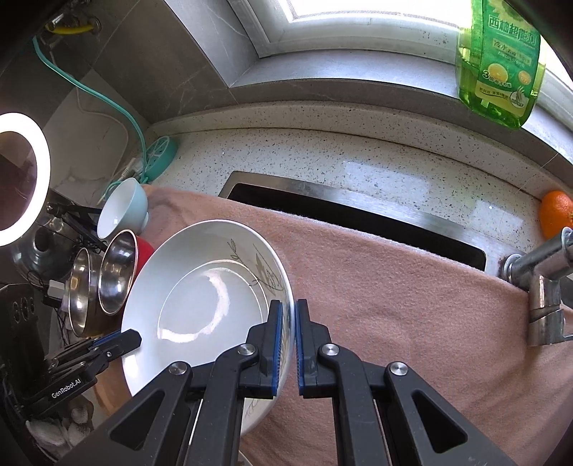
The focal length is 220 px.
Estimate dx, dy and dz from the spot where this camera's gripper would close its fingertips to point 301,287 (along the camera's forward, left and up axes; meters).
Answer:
(0.060, -0.011, 0.004)

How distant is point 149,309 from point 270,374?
0.554 ft

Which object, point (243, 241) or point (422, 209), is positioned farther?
point (422, 209)

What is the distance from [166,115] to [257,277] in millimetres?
507

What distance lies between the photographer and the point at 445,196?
20.2 centimetres

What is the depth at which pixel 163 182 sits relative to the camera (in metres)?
0.39

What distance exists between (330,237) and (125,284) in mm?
282

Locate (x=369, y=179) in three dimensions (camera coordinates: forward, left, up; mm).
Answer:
(242, -97, 83)

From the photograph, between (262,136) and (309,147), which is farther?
(262,136)

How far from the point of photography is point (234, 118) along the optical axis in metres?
0.34

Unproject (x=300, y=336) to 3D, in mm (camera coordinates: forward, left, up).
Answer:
(89, -5, -37)

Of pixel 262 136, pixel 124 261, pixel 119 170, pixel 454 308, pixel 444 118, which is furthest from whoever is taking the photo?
pixel 119 170

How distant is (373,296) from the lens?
0.17 m

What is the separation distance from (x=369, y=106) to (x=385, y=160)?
7.3 cm

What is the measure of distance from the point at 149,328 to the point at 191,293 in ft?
0.20

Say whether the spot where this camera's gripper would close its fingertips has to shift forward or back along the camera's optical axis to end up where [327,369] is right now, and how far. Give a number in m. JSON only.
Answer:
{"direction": "back", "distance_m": 0.058}

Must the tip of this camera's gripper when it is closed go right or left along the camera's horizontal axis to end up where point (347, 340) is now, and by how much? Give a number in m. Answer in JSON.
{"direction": "right", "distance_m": 0.046}

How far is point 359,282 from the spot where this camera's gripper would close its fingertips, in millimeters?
75

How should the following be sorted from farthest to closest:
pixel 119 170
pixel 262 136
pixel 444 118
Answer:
pixel 119 170 → pixel 262 136 → pixel 444 118

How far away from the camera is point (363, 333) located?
0.523ft

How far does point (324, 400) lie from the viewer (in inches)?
5.84

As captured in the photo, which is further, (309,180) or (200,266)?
(309,180)

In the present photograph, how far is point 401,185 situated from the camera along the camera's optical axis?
0.739 ft

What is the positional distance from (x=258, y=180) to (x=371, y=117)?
0.570 ft

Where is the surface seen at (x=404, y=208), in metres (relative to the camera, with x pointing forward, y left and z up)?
(0.213, -0.126, 0.044)

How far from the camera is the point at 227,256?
0.17m

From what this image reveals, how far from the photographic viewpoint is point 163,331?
0.17 metres
